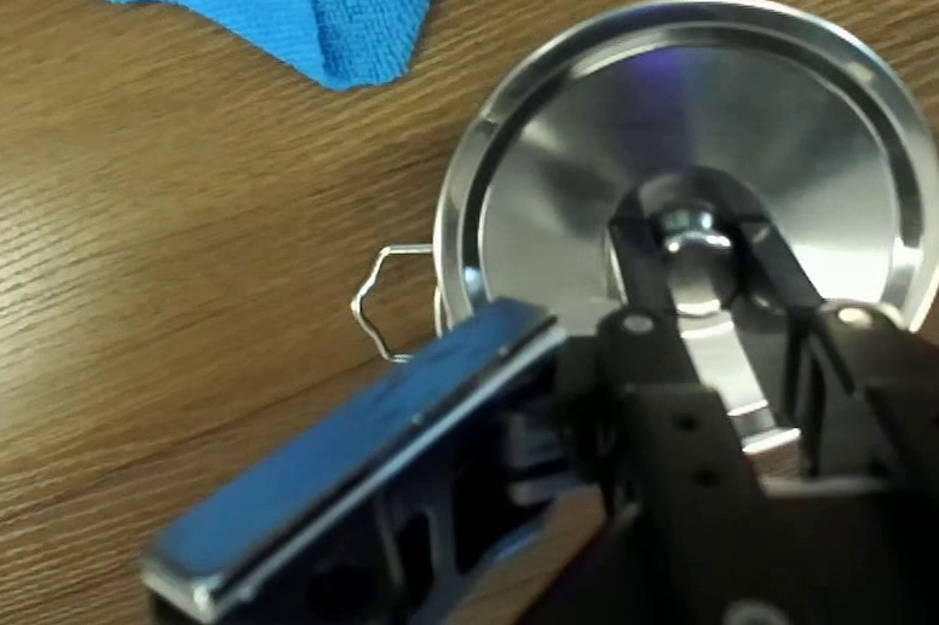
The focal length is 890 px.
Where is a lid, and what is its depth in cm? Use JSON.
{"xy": [698, 82], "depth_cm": 17.9}
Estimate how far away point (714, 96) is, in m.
0.18
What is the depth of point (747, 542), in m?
0.07
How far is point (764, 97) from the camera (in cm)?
18.0
